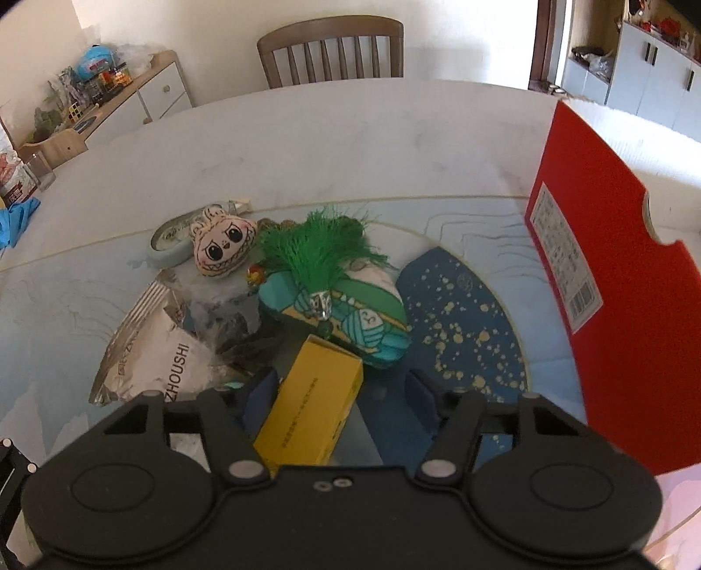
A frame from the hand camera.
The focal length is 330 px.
Input: Compared with point (308, 178), is point (490, 96) farther from the camera? True or false?
Output: true
Input: Camera-to-point (120, 278) range? Answer in a sentence.
Output: It's about 24.6 cm away.
Input: How much distance separates the camera from point (573, 340)? Answer in a sentence.
Output: The camera is 16.6 cm from point (573, 340).
Input: Give me the depth of point (355, 322). Answer in a sentence.
Output: I'd say 15.4 cm.
Input: point (193, 343) further than 40 cm from cam
True or false?
Output: false
Input: Tell me the distance from the viewpoint to point (365, 324). Answer in a sentence.
Output: Its depth is about 15.4 cm.
Input: Straight-line distance, point (490, 96) to point (573, 340)? Answer in a sentence.
Output: I'd say 37.1 cm.
